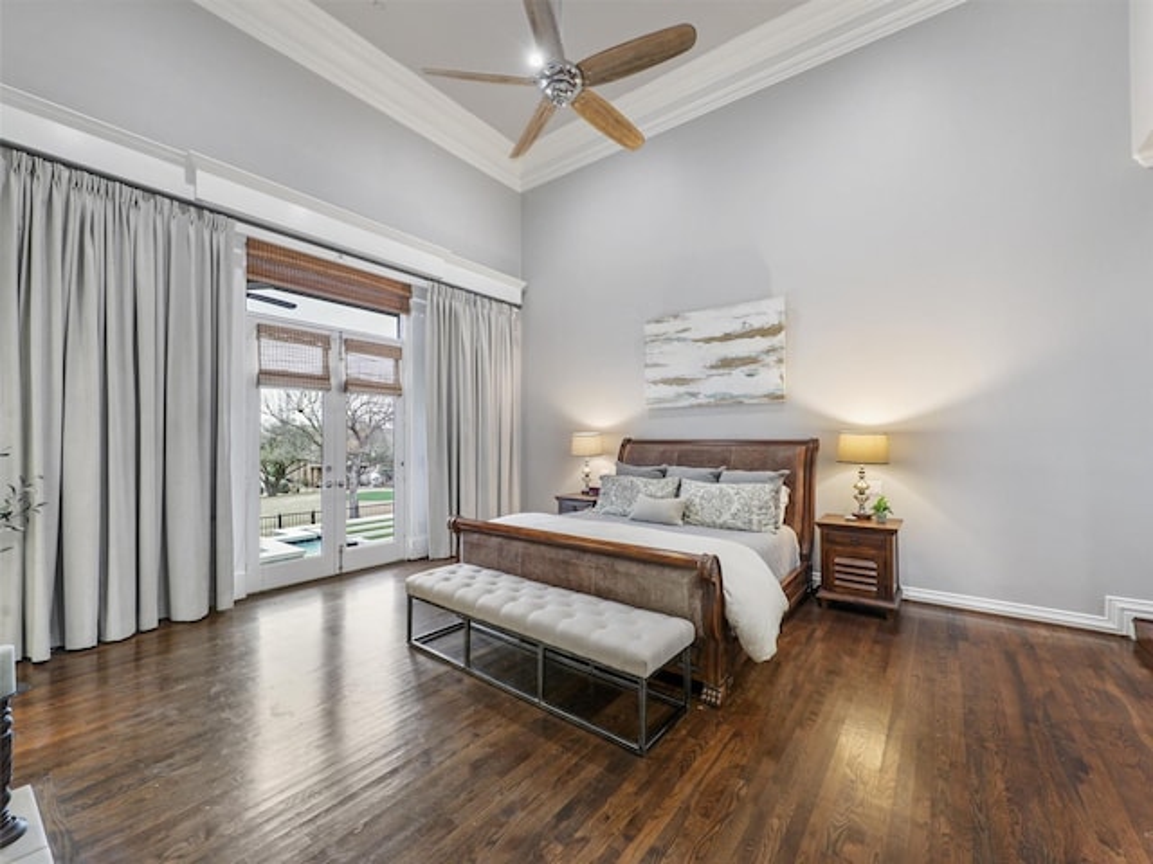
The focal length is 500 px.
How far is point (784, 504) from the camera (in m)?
3.902
